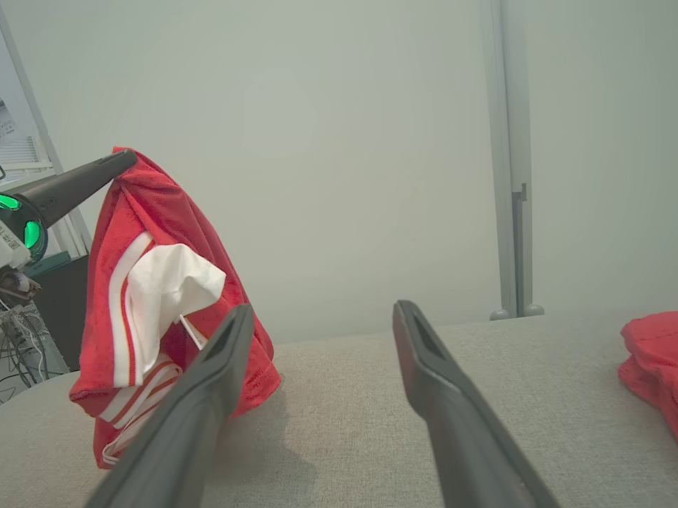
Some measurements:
camera distance difference the spot at (663, 104) vs the spot at (143, 465) (cm): 57.2
camera distance difference the spot at (137, 85) vs the spot at (125, 317) (cm): 54.9
camera distance difference the spot at (522, 61) vs the spot at (322, 457) (cm): 35.4
the spot at (244, 70) depth (cm): 70.5
distance from the spot at (522, 61) to the spot at (663, 104) (cm): 25.0
the spot at (143, 465) distance from the spot at (244, 70) (cm): 77.8
3D dist the spot at (125, 317) to the spot at (137, 85) (cm): 73.9
